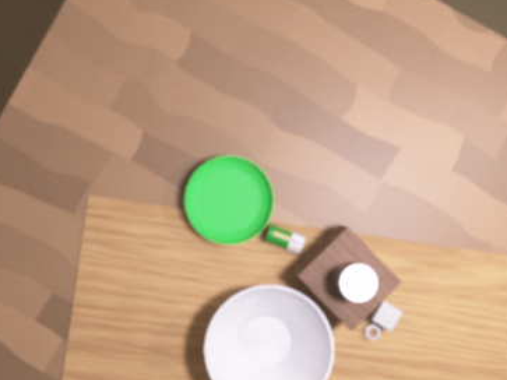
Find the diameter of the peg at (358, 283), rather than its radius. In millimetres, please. 46 mm
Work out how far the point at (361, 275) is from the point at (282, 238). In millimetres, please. 134 mm
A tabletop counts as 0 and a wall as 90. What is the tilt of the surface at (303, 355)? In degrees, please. 49 deg
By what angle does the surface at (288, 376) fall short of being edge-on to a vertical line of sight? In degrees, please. 41 deg
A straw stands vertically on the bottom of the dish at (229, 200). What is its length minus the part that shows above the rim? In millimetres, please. 20 mm
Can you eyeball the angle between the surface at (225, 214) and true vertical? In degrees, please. 90 deg
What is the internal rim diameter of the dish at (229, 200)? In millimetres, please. 117 mm
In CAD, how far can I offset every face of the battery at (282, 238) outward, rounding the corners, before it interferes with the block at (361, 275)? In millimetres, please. 12 mm
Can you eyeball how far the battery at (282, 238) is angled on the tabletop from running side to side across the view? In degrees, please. 21 deg
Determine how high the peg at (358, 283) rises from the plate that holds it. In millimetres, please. 49 mm
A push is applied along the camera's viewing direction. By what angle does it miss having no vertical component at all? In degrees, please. 87 deg
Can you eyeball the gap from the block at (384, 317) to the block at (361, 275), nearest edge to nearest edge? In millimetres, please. 10 mm
